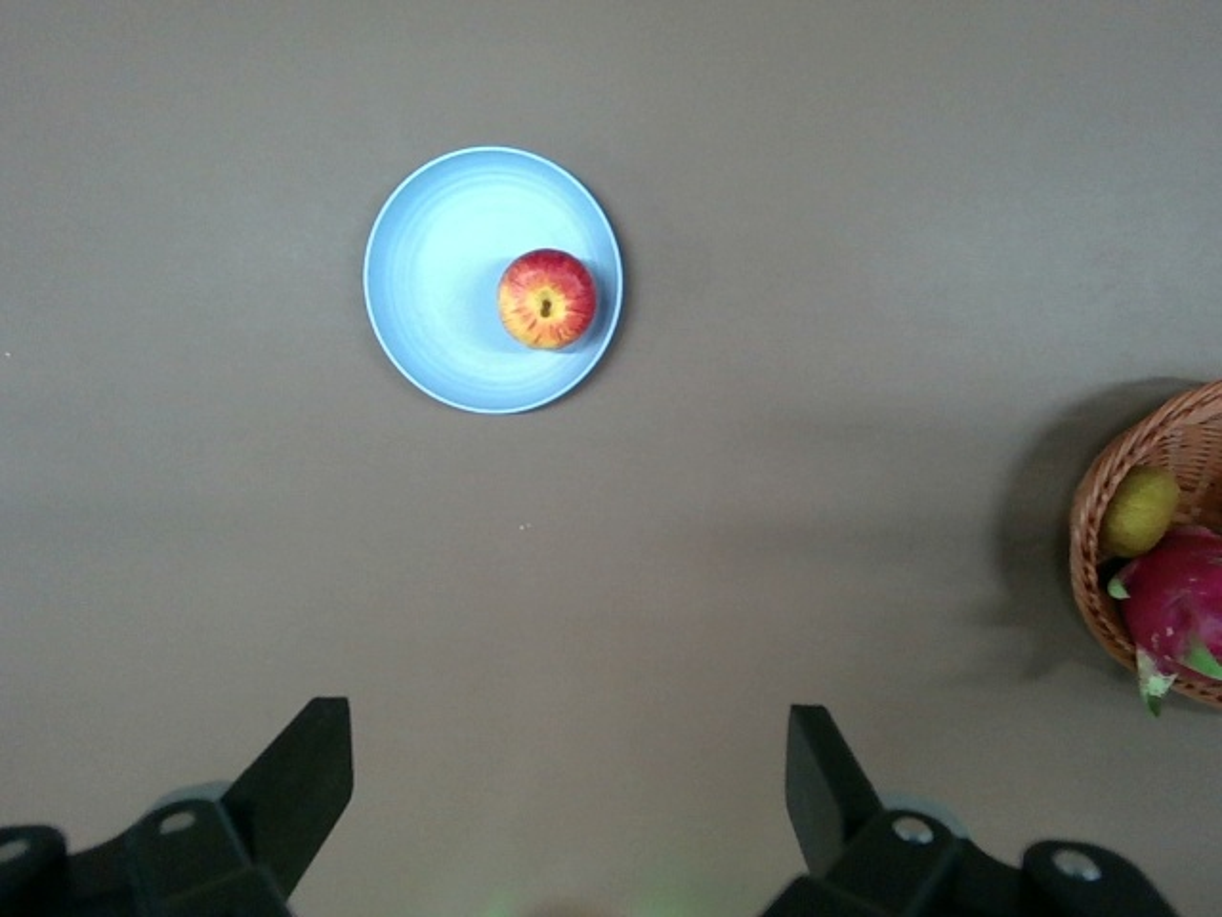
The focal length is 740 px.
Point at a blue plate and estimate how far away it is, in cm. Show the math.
Location: (485, 205)
Edges: (493, 148), (493, 411)
Apparent size = 411 - 148 = 263 px
True size ~ 19.9 cm
Depth = focal length * true size / apparent size = 740 * 19.9 / 263 = 56.0 cm
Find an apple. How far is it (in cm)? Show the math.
Location: (545, 295)
Edges: (547, 249), (547, 348)
Apparent size = 348 - 249 = 99 px
True size ~ 6.9 cm
Depth = focal length * true size / apparent size = 740 * 6.9 / 99 = 51.6 cm
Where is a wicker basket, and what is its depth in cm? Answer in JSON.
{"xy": [1177, 438], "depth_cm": 56.8}
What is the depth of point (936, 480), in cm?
60.2
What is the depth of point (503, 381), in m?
0.592
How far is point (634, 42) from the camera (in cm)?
55.3
